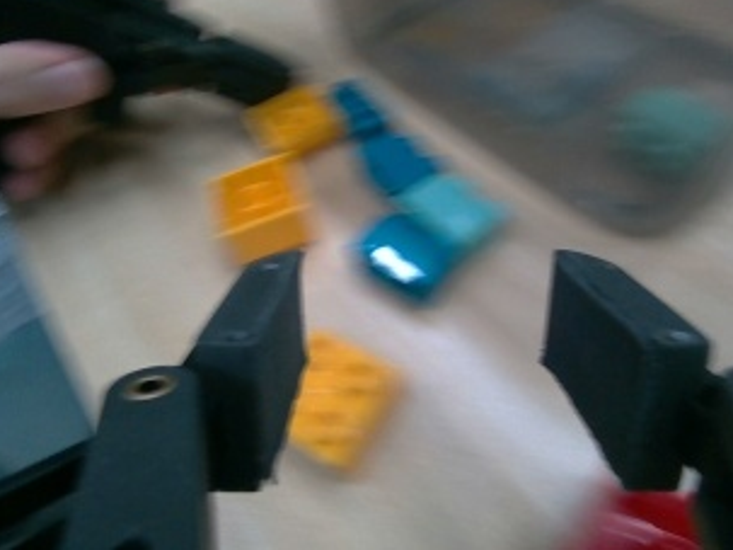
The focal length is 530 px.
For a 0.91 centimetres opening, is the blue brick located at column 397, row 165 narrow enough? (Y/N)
N

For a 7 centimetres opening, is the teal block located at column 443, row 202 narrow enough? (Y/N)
Y

